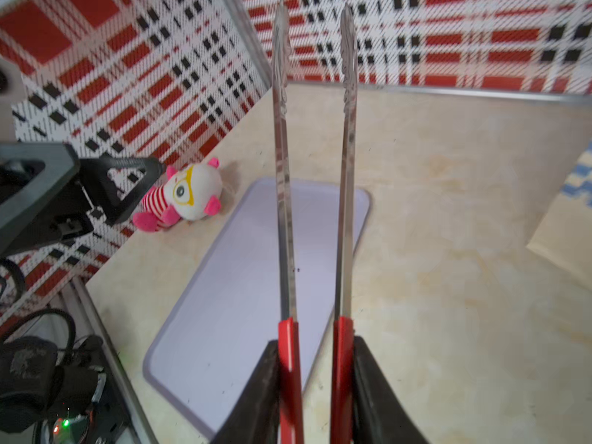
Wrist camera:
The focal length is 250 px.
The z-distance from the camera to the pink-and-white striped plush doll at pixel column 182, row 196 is 51.0 centimetres.
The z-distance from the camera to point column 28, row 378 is 33.2 centimetres.
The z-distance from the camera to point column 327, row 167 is 49.3 centimetres.
